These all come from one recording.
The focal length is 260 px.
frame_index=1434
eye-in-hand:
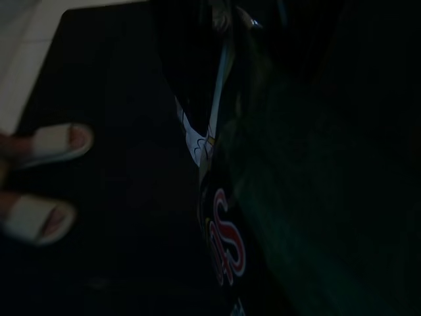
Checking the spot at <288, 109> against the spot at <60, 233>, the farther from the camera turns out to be the spot at <60, 233>.
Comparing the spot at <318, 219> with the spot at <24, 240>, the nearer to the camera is the spot at <318, 219>.
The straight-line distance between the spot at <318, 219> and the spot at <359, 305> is 0.018 metres.
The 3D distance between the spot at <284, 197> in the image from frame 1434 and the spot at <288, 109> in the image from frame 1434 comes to 0.022 metres.
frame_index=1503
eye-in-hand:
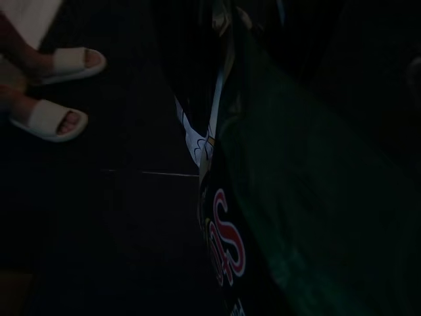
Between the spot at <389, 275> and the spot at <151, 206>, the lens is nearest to the spot at <389, 275>.
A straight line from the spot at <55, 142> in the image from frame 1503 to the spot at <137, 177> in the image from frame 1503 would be 0.235 metres long.
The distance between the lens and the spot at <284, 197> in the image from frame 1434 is 0.065 metres.
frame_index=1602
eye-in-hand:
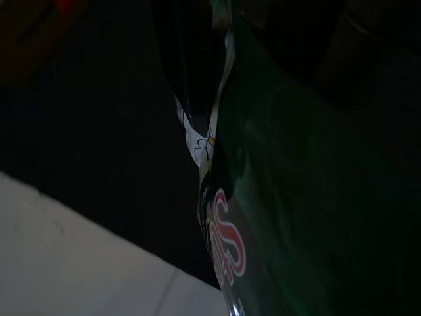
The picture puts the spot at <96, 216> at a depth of 0.459 metres.
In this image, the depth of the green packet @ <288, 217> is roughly 0.062 metres.
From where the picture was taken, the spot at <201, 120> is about 0.091 metres away.
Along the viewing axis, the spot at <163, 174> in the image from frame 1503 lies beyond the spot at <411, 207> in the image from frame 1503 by 0.502 metres.
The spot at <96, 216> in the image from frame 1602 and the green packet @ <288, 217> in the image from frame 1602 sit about 0.461 metres from each other.
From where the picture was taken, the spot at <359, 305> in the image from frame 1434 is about 0.051 metres away.
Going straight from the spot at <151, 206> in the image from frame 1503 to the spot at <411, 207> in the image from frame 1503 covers 0.504 metres.
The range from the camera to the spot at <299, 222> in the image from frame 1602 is 0.060 metres.
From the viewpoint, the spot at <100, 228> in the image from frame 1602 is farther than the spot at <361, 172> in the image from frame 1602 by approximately 0.392 metres.
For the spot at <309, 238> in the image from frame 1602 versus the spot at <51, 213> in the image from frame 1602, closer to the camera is the spot at <309, 238> in the image from frame 1602.
